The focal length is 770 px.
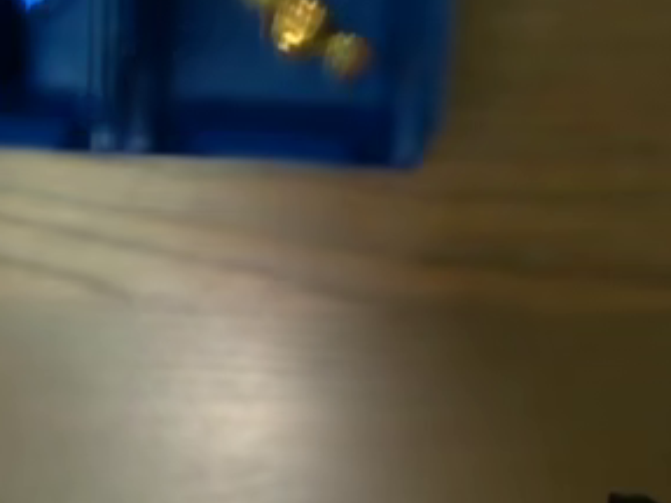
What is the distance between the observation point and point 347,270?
12.09 inches

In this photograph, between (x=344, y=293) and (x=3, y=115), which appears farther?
(x=344, y=293)

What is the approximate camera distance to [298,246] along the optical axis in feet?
0.999

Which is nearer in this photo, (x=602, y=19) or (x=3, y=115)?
(x=3, y=115)

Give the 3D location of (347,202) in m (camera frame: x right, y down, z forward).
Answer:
(0.004, -0.019, 0.304)

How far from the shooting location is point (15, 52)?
0.275 meters

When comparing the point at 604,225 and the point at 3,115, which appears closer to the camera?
the point at 3,115

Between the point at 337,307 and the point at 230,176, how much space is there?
0.067 meters

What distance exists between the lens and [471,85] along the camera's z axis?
0.304 meters

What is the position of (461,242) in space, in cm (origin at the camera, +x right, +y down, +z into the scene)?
(4.9, -0.4, 31.0)

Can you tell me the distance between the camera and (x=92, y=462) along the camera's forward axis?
1.006 feet

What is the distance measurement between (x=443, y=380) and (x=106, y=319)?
0.453 ft

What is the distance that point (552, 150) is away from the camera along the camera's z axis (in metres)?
0.309

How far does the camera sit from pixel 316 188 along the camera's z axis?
303 millimetres

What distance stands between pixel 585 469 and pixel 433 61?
0.186 meters

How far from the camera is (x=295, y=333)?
1.011 feet

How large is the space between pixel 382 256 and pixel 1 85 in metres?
0.157
